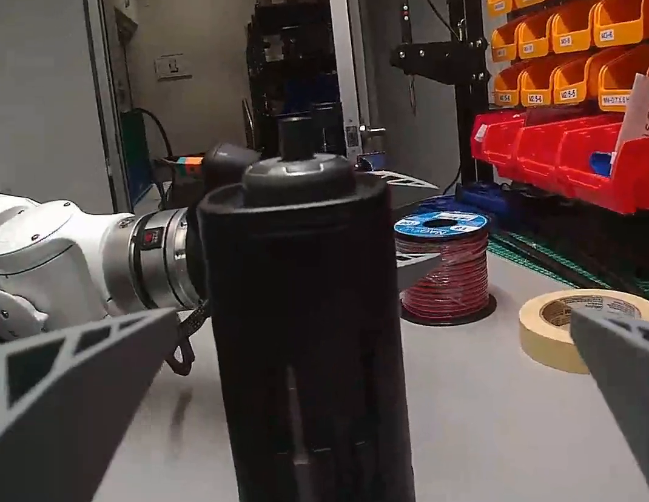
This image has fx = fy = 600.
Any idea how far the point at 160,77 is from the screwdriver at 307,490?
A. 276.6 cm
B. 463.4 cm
B.
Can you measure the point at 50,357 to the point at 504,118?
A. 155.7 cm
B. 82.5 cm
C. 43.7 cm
B.
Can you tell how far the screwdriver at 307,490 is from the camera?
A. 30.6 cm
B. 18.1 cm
B.
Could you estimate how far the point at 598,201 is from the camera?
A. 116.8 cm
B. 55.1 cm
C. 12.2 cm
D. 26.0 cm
B.
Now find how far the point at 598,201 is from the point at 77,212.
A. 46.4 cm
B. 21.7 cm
A.
